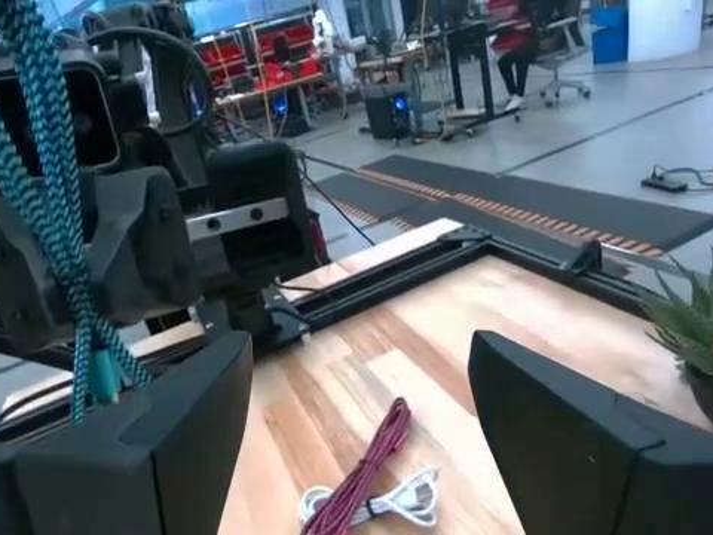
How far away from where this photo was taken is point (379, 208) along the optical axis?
369.7 cm

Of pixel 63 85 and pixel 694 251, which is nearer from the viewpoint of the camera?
pixel 63 85

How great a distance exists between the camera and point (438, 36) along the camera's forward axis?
204.45 inches

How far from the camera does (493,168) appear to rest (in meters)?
3.942

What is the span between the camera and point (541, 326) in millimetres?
575

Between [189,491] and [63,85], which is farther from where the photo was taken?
[63,85]

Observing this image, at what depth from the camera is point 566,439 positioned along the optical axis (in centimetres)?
7.5

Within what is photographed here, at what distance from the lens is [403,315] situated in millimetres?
657

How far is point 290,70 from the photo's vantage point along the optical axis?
5354mm

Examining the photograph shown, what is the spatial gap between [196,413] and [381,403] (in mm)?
460

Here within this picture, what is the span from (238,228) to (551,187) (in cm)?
345.2

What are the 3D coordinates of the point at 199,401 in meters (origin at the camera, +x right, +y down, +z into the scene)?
(-0.024, 0.021, 0.073)

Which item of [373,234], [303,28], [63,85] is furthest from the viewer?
[303,28]

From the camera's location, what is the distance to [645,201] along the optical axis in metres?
2.854

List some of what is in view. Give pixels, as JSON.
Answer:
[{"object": "maroon cable", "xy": [372, 456]}, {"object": "white cable", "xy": [394, 498]}]

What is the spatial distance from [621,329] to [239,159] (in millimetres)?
487

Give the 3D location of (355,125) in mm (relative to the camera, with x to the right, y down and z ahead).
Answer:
(-27, -1901, 6432)

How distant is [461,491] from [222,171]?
1.078 ft
